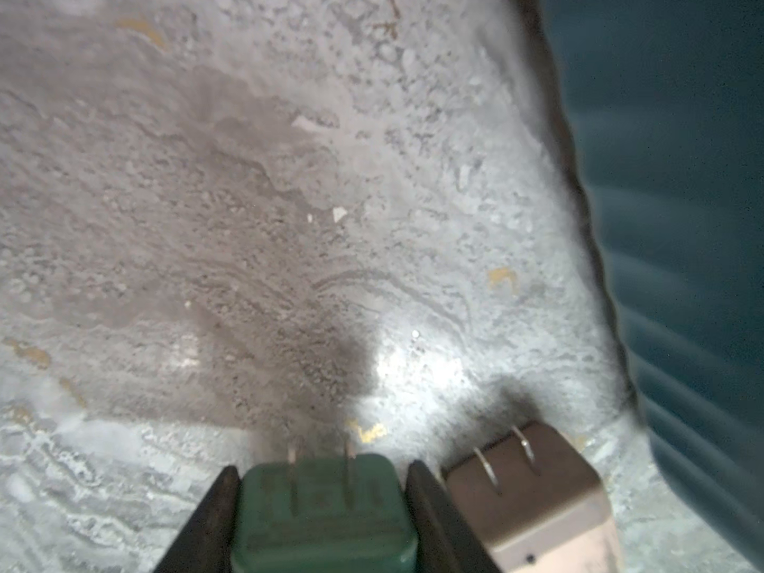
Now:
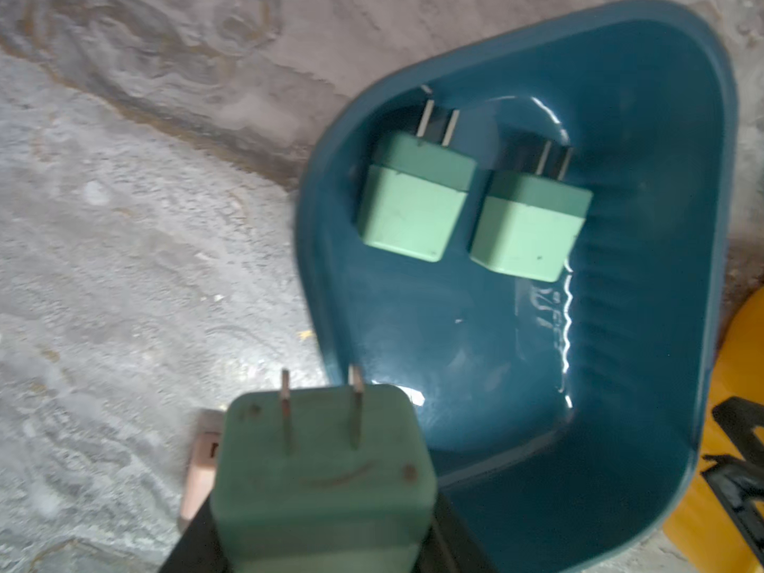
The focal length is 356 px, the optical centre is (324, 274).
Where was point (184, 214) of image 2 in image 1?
[264, 28]
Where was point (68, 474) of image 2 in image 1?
[98, 553]
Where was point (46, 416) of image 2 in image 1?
[47, 464]
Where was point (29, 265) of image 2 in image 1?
out of view
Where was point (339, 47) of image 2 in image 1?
out of view
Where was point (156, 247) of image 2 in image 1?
[211, 111]
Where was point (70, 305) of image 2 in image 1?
[55, 254]
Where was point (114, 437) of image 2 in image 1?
[167, 488]
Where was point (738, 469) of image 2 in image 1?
out of view
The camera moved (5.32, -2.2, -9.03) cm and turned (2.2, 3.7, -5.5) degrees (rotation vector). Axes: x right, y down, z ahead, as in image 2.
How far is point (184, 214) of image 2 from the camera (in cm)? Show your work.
In image 1: (264, 28)
Lens distortion: small, but non-square pixels can throw off triangulation
Depth by eye ≈ 16.9 cm
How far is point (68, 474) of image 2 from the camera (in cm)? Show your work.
In image 1: (98, 553)
Lens distortion: small, but non-square pixels can throw off triangulation
Depth by eye ≈ 20.1 cm
